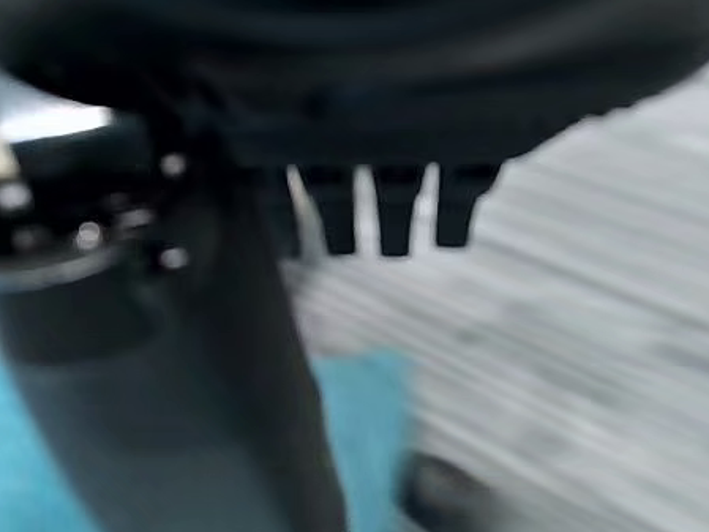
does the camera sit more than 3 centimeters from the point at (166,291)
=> yes
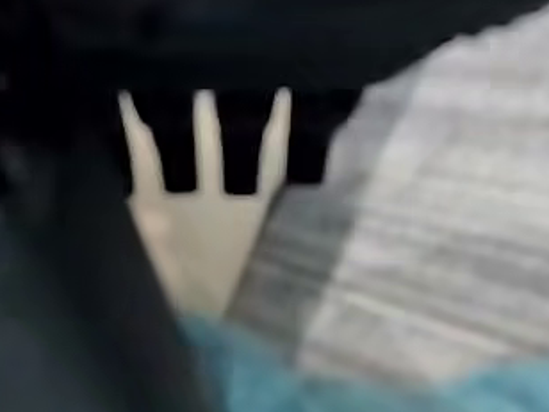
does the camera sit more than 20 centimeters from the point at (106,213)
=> no
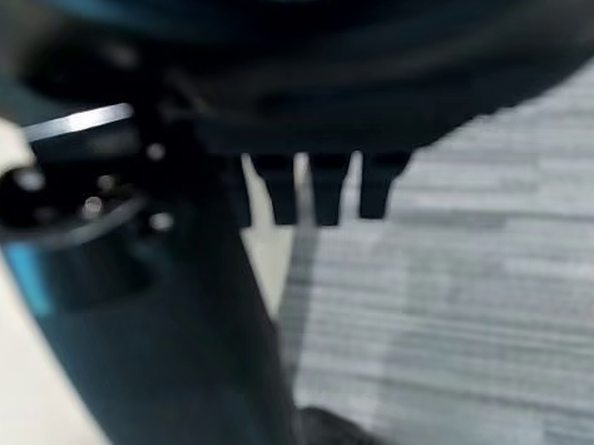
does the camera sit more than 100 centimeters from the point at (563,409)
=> no
